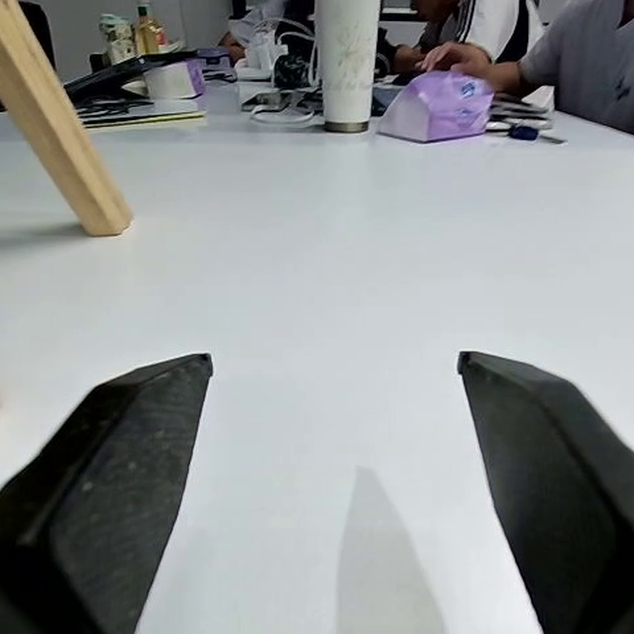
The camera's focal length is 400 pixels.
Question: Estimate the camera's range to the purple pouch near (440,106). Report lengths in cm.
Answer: 47.6 centimeters

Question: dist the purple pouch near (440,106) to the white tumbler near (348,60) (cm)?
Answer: 12.7 centimeters

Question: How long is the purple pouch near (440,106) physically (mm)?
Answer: 125 millimeters

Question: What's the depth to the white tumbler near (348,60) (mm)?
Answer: 488 millimeters

